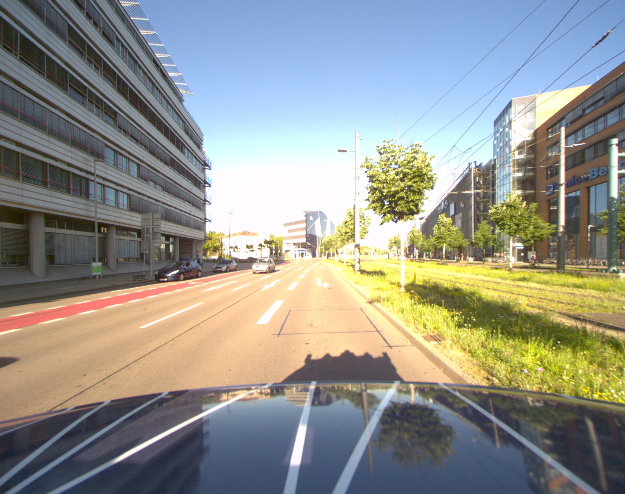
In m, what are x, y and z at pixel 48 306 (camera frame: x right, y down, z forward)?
(-10.60, 2.39, 9.90)

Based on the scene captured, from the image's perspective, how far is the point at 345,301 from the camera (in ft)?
28.4

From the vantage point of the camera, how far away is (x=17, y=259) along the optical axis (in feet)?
47.0

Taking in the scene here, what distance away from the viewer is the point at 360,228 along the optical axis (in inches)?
786

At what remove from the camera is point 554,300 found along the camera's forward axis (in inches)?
365

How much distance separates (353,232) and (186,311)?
13853 mm

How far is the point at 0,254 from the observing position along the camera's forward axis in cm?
1335

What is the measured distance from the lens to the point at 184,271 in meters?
18.2

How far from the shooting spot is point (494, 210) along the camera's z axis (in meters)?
20.7

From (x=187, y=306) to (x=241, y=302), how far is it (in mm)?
1903

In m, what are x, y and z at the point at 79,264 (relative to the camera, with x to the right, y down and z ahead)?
(-17.09, 1.31, 18.17)

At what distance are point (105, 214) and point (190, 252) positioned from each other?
25.4m

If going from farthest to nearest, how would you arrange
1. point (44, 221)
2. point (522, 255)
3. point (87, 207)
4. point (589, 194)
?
point (522, 255)
point (589, 194)
point (87, 207)
point (44, 221)

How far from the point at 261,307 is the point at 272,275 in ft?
44.4

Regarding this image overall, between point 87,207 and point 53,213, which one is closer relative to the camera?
point 53,213

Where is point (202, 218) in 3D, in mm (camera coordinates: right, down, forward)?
(-18228, -4578, 41264)

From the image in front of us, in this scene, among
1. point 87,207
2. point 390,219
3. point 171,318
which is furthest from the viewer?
point 87,207

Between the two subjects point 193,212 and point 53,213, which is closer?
point 53,213

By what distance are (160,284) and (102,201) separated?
9.02 meters

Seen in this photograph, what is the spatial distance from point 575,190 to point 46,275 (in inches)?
2269

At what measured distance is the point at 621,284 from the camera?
1159 centimetres

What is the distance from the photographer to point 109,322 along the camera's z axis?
22.5 feet

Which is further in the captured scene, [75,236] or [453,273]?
[453,273]
